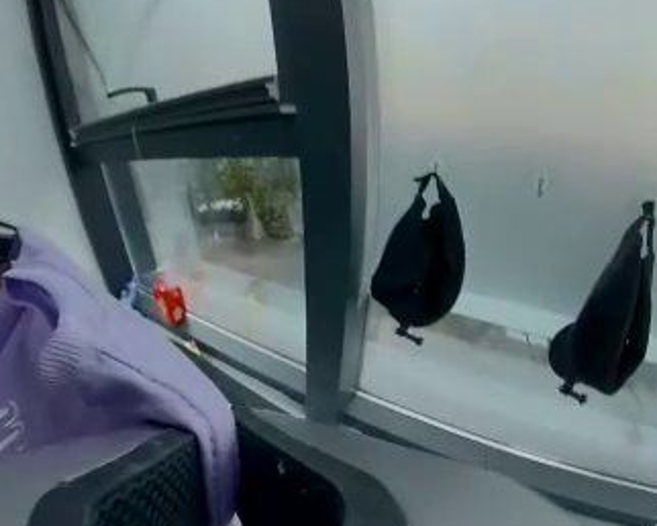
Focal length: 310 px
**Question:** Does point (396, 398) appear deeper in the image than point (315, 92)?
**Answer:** Yes.

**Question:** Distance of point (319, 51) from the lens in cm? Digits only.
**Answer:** 34.1

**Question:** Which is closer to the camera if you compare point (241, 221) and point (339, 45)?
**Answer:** point (339, 45)

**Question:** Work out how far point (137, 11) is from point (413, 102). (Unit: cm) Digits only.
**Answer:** 59.6

